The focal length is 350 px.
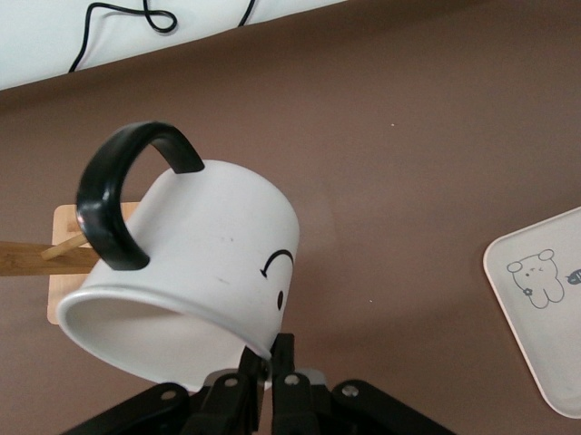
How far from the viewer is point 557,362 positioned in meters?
0.409

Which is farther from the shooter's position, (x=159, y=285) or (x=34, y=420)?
(x=34, y=420)

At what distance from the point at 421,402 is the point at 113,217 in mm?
431

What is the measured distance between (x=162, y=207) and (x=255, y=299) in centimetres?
5.5

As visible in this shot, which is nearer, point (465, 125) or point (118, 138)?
point (118, 138)

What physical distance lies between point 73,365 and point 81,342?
1.261 ft

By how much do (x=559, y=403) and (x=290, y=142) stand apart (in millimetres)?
447

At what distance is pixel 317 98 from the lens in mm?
479

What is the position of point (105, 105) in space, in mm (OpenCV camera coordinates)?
(-271, -168, 504)

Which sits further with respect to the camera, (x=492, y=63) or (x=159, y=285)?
(x=492, y=63)

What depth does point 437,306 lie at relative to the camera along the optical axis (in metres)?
0.430

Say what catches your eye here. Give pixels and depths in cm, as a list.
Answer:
- cup (201,263): 13.1 cm
- tray (545,336): 41.4 cm
- wooden stand (64,272): 37.1 cm

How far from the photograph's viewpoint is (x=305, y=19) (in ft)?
1.627

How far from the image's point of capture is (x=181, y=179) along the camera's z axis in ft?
0.523

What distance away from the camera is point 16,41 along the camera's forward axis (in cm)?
53.5

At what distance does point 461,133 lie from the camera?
1.495 feet

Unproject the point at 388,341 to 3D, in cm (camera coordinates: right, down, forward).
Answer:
(11.7, 14.7, 42.9)

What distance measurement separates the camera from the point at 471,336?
42.2 centimetres
